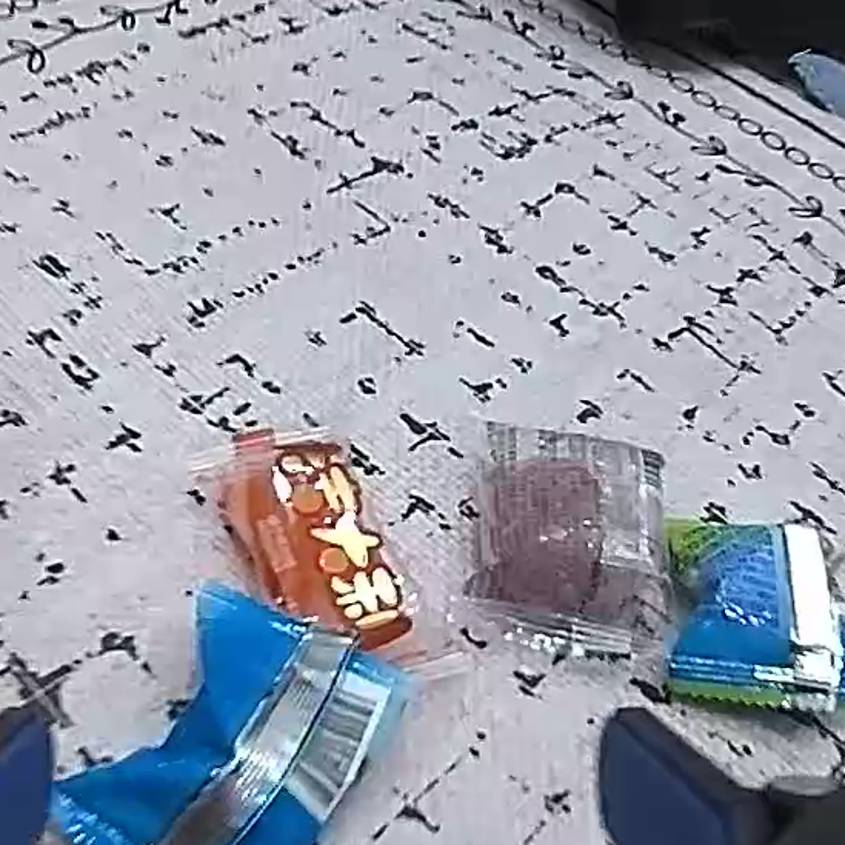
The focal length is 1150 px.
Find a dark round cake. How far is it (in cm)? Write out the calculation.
Location: (565, 544)
Opposite edges: (475, 532), (662, 547)
Apparent span = √((662 - 475)² + (547 - 532)²) = 188 px
Physical span ≈ 3.9 cm
Distance = focal length · physical span / apparent span = 1150 · 3.9 / 188 = 23.9 cm
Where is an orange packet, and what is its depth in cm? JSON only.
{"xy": [327, 550], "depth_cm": 22.2}
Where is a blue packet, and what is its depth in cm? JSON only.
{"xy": [230, 781], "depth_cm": 18.0}
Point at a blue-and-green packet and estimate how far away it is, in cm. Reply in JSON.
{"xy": [758, 627], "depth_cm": 21.9}
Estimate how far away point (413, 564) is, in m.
0.246
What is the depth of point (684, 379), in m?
0.300
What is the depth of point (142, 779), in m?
0.180
